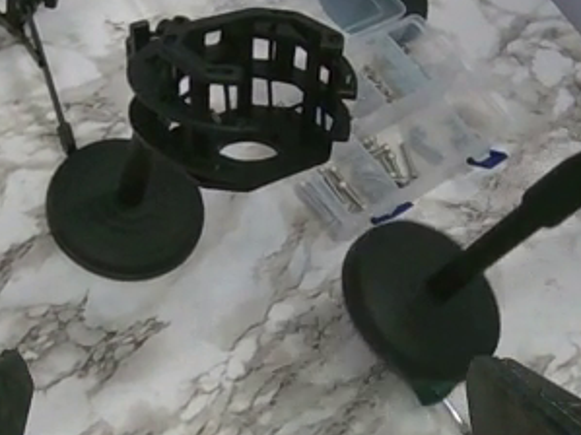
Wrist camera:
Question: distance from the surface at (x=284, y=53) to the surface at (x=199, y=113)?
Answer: Somewhere around 0.081 m.

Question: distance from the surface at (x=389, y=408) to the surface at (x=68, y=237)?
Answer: Somewhere around 0.251 m.

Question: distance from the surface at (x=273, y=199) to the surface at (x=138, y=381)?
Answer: Somewhere around 0.180 m.

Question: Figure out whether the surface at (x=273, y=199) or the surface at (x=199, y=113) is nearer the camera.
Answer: The surface at (x=199, y=113), I think.

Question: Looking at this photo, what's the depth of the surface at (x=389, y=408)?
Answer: It's about 0.532 m away.

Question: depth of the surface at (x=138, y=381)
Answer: I'd estimate 0.486 m.

